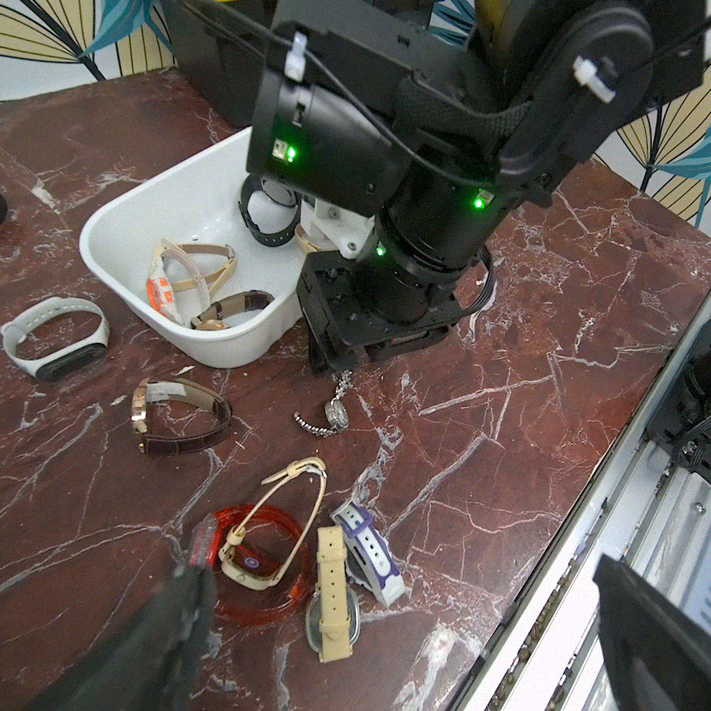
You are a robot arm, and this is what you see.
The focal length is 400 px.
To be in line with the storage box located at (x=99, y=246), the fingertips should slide 9 inches left.
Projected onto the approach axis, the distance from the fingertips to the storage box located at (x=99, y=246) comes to 10 inches.
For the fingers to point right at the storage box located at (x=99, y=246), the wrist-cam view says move up.
